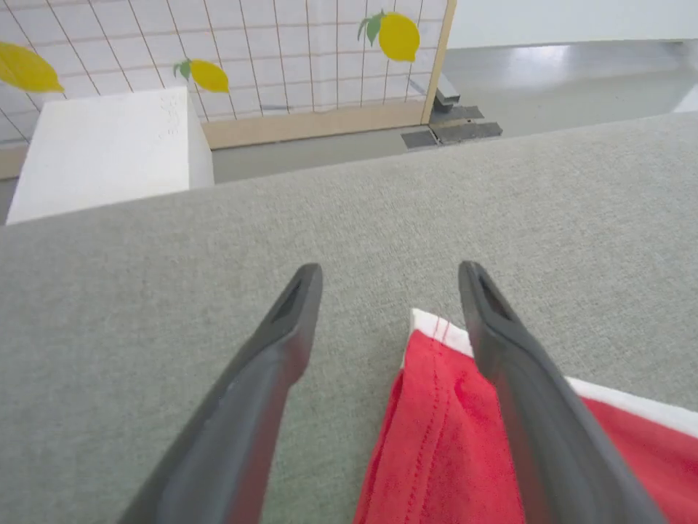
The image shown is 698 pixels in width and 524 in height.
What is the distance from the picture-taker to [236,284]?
0.550ft

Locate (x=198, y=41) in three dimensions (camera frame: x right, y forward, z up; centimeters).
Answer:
(-23.0, 53.8, 33.7)

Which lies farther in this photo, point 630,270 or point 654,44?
point 654,44

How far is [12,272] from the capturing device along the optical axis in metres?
0.172

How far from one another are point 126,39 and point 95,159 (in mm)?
182

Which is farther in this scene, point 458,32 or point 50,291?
point 458,32

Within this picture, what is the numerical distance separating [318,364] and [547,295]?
115 mm

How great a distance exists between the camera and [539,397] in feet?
0.207

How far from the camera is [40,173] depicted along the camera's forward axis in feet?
1.592

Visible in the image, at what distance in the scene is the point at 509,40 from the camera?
2.810ft

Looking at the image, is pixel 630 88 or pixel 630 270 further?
pixel 630 88

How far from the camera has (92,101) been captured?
0.563 m

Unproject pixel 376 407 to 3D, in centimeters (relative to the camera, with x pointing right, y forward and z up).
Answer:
(1.1, 13.7, -5.6)

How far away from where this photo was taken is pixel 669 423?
12.2 centimetres

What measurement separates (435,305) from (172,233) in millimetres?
136

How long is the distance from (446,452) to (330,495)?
42mm

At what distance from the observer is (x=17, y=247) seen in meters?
0.182
